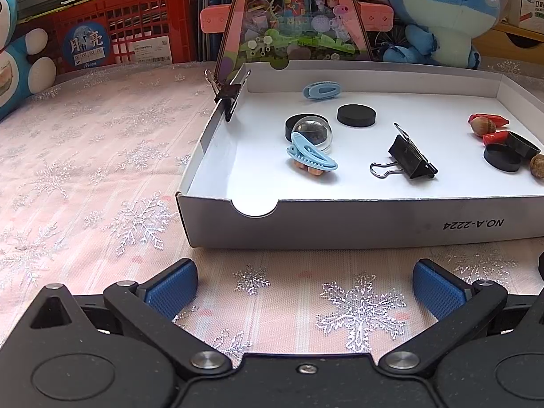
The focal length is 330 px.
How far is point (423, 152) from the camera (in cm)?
24.4
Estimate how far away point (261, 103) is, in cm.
31.0
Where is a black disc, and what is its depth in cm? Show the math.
Location: (352, 115)
Edge pixels: (337, 115), (375, 115)
Span in pixels = 375 − 337 = 38 px
Actual span ≈ 3.3 cm
Depth = focal length × actual span ÷ span in pixels = 330 × 3.3 ÷ 38 = 28.7 cm
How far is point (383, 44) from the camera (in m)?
0.36
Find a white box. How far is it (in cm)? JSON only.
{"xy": [236, 205], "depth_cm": 14.8}
